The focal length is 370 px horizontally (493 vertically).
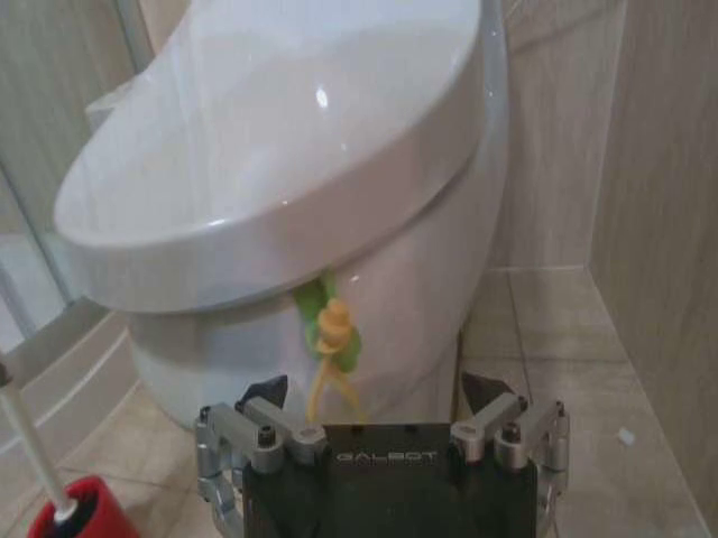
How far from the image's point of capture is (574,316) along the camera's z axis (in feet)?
2.499

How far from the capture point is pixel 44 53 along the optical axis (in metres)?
0.728

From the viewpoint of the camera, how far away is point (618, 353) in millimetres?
675

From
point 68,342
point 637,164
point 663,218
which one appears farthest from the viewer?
point 68,342

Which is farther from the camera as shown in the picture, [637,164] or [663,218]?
[637,164]

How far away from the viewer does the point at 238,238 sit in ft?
0.586

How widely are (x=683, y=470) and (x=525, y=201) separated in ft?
1.498

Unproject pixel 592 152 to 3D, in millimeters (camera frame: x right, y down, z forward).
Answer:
(475, -187, 740)

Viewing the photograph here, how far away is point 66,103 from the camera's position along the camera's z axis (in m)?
0.772

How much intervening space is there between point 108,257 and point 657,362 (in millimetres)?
740

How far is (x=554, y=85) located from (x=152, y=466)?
95.3 centimetres

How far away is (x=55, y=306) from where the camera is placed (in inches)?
29.37

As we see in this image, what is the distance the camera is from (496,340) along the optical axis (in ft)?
2.458

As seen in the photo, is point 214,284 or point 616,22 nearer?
point 214,284

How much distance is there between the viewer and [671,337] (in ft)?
1.785

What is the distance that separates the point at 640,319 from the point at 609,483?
0.805 ft

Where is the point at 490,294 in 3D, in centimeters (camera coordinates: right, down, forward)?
(29.6, 3.6, 83.7)

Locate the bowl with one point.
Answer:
(370, 303)
